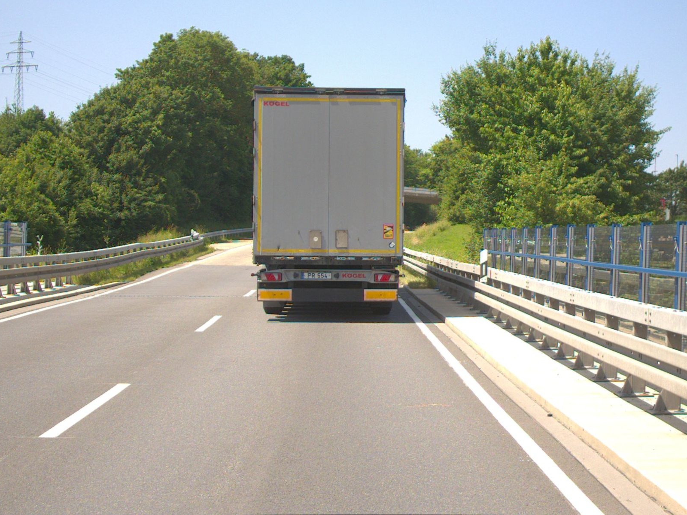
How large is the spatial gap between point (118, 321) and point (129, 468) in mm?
15192

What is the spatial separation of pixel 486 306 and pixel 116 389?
14299 mm

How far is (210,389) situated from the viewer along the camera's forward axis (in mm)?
14377

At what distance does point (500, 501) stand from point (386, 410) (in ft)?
14.5

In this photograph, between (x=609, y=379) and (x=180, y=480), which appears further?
(x=609, y=379)

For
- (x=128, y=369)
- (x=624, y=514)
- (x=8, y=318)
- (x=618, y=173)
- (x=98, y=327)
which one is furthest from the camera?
(x=618, y=173)

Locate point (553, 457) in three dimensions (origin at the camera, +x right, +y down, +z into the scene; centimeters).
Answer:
(143, 135, 997)

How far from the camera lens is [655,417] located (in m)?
11.5

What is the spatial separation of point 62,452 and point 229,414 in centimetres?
233

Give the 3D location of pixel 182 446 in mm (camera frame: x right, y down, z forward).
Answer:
(-1133, 1325, 10394)

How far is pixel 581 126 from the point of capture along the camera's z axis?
5396cm

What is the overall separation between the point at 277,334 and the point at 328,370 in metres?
5.56

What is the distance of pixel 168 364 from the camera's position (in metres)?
16.9

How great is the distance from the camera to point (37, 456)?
9.84 metres

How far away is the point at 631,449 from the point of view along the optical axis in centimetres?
983

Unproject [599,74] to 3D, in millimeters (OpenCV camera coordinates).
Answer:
(10216, -7247, 58604)

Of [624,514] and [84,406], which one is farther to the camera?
[84,406]

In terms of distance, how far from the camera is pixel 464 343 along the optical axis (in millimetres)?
20229

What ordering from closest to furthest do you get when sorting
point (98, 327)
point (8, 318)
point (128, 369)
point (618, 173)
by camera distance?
point (128, 369) → point (98, 327) → point (8, 318) → point (618, 173)

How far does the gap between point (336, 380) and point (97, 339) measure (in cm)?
599

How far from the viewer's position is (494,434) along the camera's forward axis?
36.8 ft

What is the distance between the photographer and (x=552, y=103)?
54.1 meters

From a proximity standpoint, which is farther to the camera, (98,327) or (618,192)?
(618,192)
